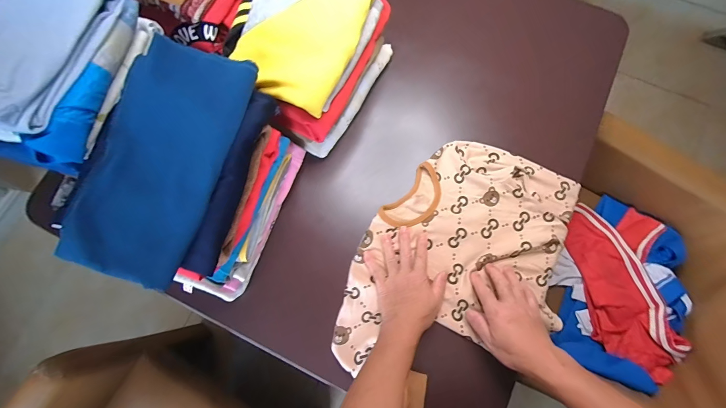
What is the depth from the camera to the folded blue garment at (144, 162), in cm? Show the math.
Edges: (201, 51), (110, 276)
True size parallel to the image plane ≈ 30.3 cm
Size in pixels = √((201 - 110)² + (276 - 51)²) = 243 px
Focal length ≈ 310 px
Distance = focal length × true size / size in pixels = 310 × 30.3 / 243 = 38.7 cm
